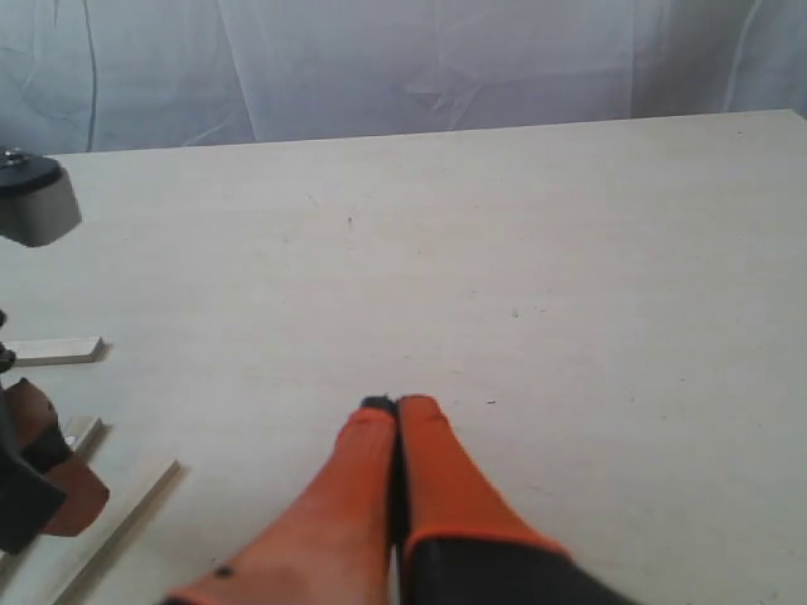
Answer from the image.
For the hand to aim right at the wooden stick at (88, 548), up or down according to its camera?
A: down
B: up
A
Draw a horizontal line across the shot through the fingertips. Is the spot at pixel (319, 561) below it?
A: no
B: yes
B
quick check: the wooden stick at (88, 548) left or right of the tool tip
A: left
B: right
A
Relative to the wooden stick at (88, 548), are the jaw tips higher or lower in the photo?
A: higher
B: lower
A
